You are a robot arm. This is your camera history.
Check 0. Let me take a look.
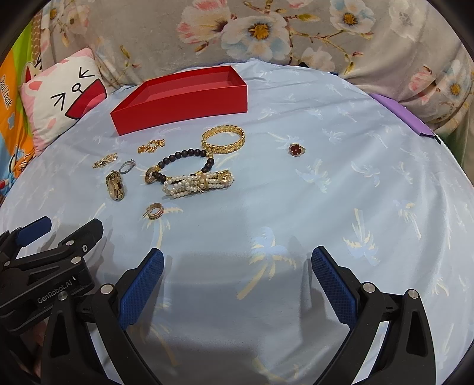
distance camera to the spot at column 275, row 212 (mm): 154
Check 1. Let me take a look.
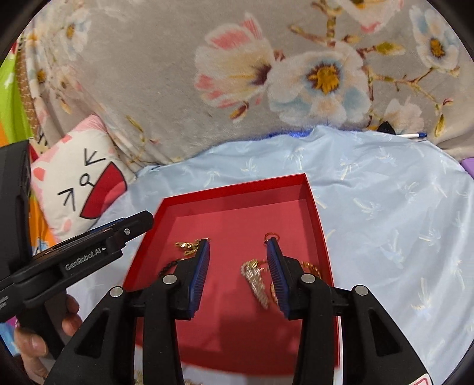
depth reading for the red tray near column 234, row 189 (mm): 280
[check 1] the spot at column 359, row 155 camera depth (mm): 270
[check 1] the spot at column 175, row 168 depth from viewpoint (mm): 469
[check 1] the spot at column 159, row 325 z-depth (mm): 48
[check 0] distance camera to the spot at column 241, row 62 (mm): 505
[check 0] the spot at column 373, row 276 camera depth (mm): 106
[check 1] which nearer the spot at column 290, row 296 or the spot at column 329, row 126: spot at column 290, row 296
